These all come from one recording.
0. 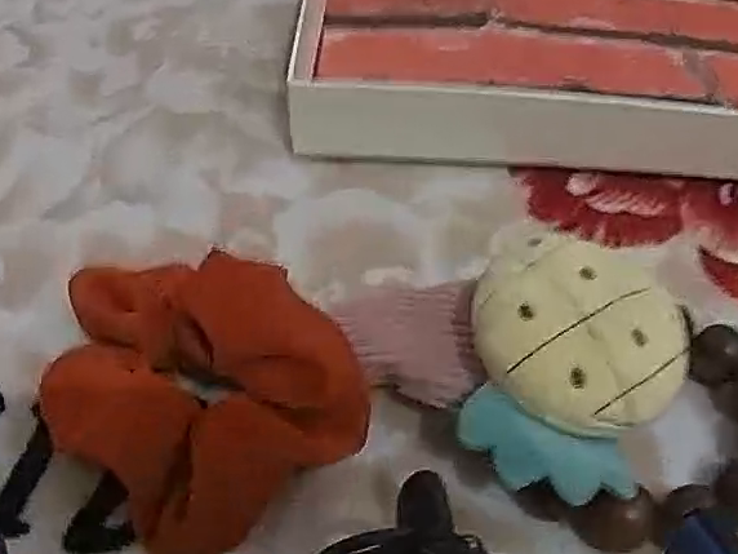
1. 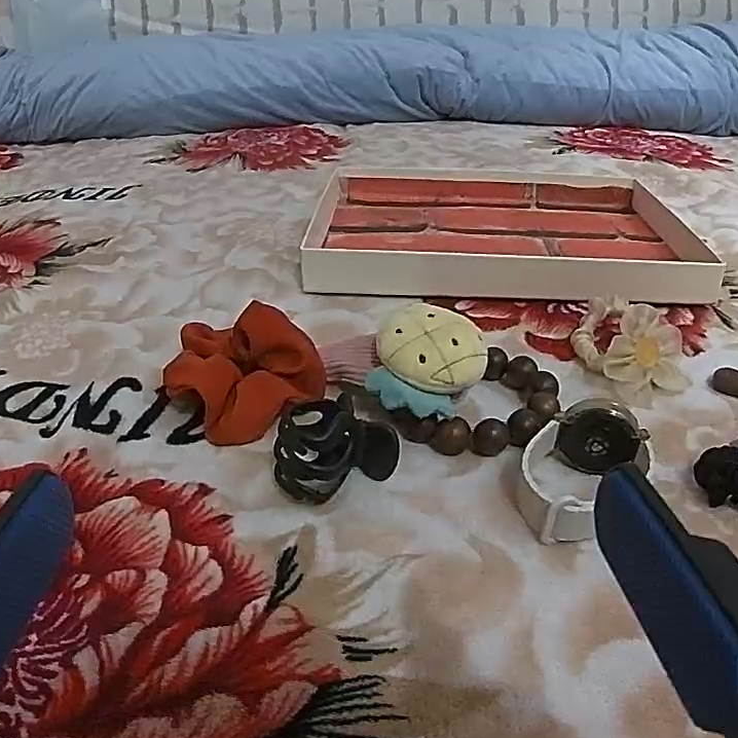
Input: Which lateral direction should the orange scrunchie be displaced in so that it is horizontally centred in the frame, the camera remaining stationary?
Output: right
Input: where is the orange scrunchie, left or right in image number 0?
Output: left
